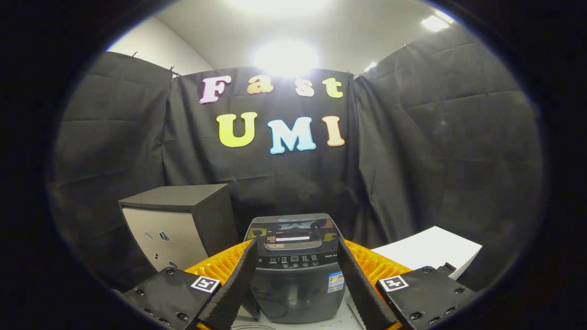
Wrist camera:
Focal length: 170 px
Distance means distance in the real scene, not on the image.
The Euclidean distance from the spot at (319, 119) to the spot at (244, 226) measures 1.2 m.
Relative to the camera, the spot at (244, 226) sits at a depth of 1.2 m.
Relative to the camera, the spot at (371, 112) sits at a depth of 1.2 m.
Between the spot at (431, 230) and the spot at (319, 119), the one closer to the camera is the spot at (431, 230).
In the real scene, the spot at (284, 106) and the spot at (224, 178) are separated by 0.8 m, point to point.
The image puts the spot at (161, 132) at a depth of 1.0 m.
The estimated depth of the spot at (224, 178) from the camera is 1.2 m.
